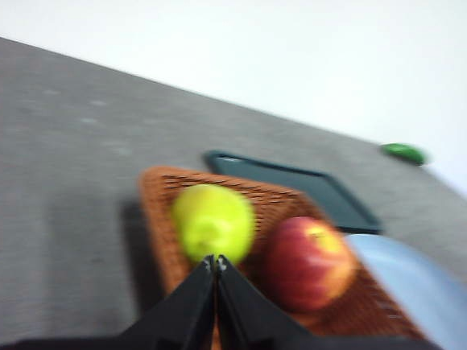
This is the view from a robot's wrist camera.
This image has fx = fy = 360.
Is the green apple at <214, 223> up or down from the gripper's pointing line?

In the gripper's own frame, pointing straight at the green apple at <214, 223> requires the gripper to move down.

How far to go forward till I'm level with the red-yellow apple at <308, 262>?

Around 0.128 m forward.

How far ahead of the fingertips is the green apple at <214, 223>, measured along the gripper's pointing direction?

The green apple at <214, 223> is 0.125 m ahead.

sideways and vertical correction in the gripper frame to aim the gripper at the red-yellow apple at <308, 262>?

It's 0.071 m to the right and 0.075 m down in the gripper's frame.

